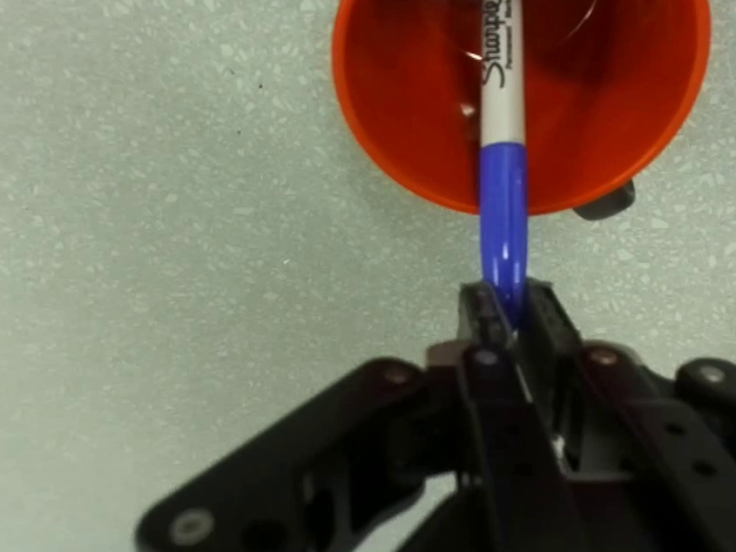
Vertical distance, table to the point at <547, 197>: 3 inches
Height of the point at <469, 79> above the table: 1 inch
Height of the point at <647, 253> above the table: 0 inches
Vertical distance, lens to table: 9 inches
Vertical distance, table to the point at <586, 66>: 1 inch
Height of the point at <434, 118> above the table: 2 inches
